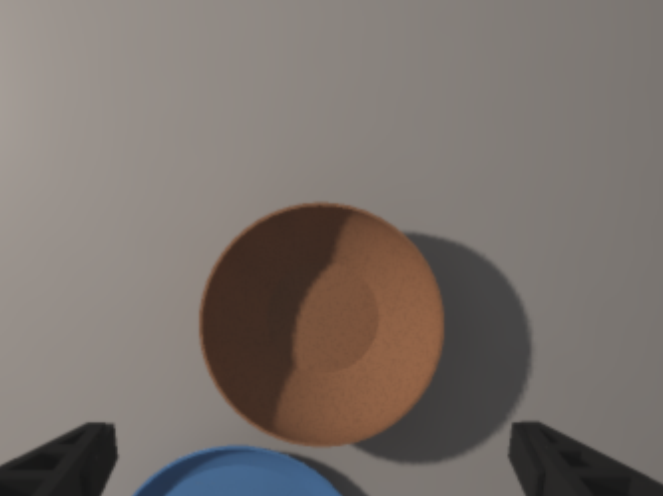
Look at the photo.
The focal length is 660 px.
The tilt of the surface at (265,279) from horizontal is 33 degrees.
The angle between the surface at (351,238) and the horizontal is 42 degrees.
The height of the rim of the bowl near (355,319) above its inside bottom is 36 mm.
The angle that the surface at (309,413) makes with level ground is 47 degrees.
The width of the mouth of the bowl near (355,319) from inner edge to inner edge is 122 mm.
